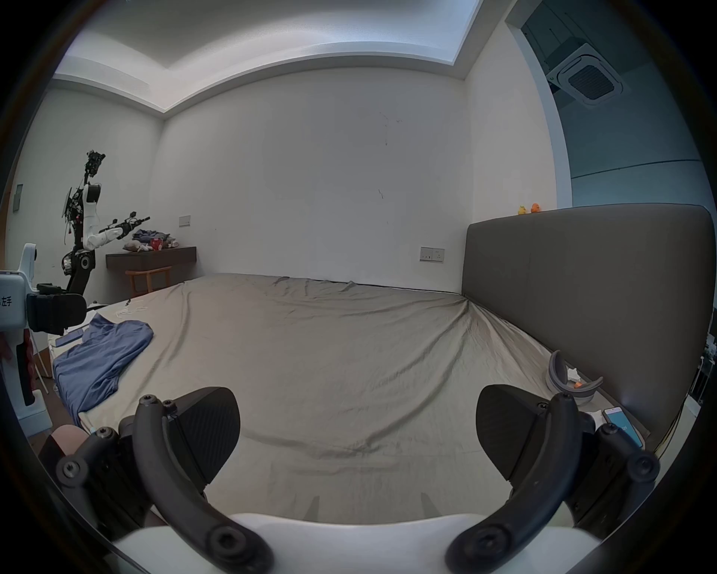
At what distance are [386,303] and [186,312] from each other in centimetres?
92.1

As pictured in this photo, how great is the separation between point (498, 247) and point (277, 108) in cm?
190.0

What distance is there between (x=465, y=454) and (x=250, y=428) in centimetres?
34.9

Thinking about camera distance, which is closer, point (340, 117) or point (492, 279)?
point (492, 279)

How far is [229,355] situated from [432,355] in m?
0.55

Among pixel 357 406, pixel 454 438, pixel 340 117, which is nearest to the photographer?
pixel 454 438

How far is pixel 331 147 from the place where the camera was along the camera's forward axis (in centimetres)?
130.8

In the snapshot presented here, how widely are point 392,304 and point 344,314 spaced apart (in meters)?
0.29

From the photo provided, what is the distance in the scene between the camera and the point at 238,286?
115.6 cm

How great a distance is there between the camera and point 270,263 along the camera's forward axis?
1.51 m

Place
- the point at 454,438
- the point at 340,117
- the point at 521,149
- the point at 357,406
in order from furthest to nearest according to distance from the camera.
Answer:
1. the point at 340,117
2. the point at 521,149
3. the point at 357,406
4. the point at 454,438

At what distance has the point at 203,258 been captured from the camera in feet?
5.09

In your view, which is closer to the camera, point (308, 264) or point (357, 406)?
point (357, 406)

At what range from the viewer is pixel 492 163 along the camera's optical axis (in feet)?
3.25

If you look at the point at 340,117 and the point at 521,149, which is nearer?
the point at 521,149

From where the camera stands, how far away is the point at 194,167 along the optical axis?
1.38 meters

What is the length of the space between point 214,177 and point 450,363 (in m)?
2.07

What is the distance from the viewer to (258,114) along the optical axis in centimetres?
126.7

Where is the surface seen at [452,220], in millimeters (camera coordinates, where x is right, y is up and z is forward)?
(657, 468, 1343)

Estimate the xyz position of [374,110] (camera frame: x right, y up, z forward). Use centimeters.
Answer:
(11.7, 131.6, 121.6)

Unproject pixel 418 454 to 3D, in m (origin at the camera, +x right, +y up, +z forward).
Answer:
(0.091, -0.253, 0.249)

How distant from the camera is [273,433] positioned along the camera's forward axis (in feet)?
0.89

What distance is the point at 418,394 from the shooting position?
396mm
